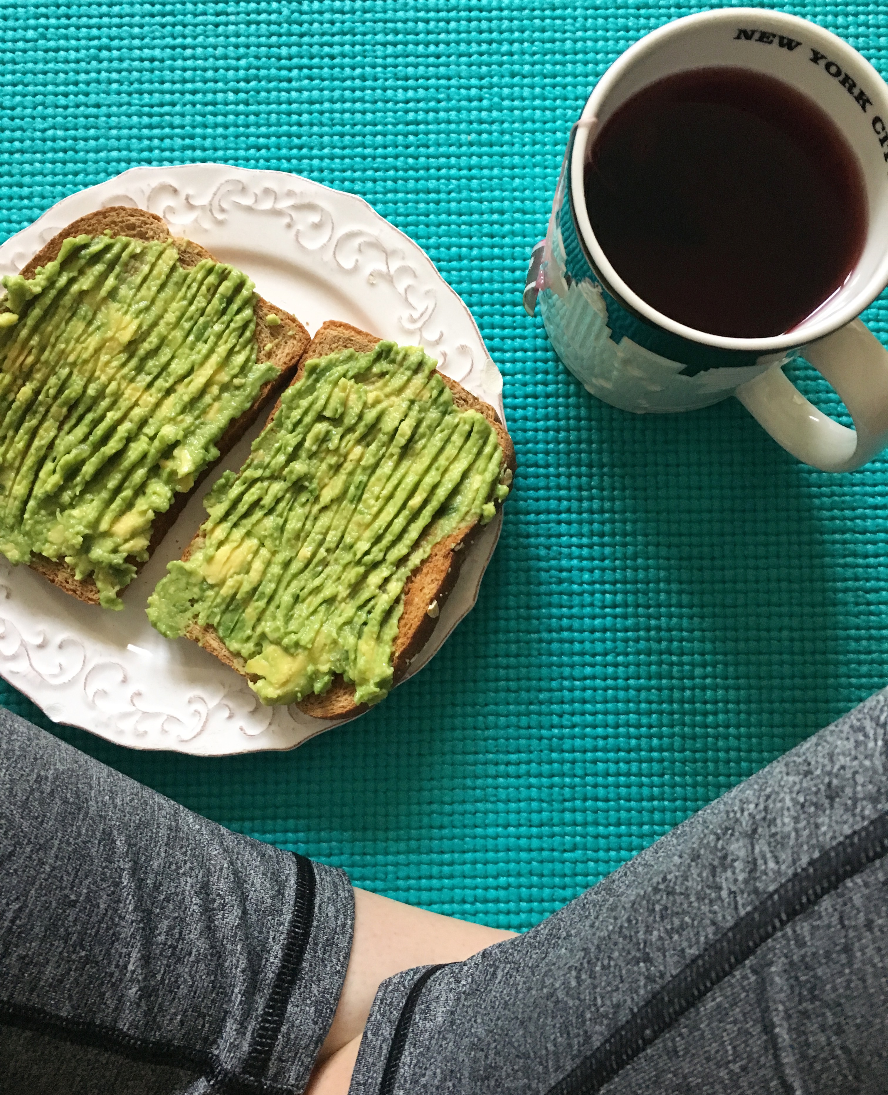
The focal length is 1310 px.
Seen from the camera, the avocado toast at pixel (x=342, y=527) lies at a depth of 42.9 cm.
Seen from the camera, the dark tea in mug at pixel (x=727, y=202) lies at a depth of 36.7 cm.
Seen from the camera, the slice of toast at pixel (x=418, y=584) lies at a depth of 42.9 cm.
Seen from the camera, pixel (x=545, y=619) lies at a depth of 45.4 cm.
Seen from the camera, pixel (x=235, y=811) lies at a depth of 45.2 cm.
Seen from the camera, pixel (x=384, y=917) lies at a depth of 42.6 cm.
